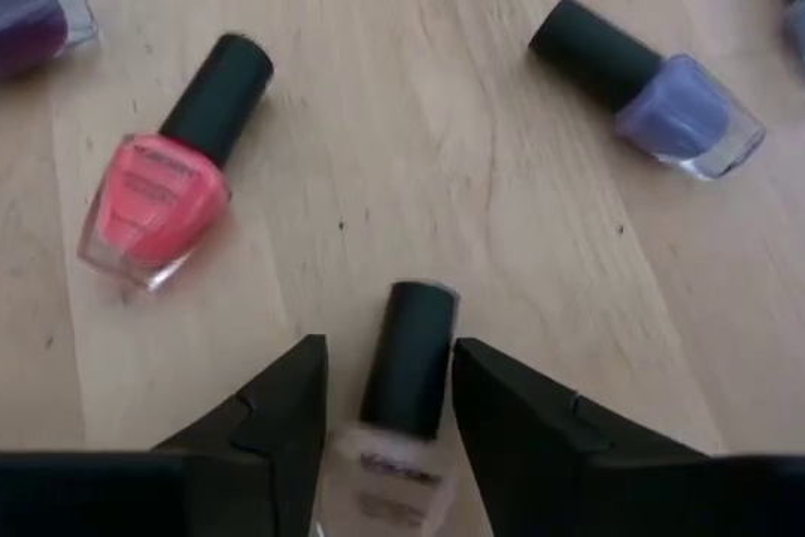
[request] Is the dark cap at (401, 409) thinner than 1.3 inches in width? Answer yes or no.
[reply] Yes
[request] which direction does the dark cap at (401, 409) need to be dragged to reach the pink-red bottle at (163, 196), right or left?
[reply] left
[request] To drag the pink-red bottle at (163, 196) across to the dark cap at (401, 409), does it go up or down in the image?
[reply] down
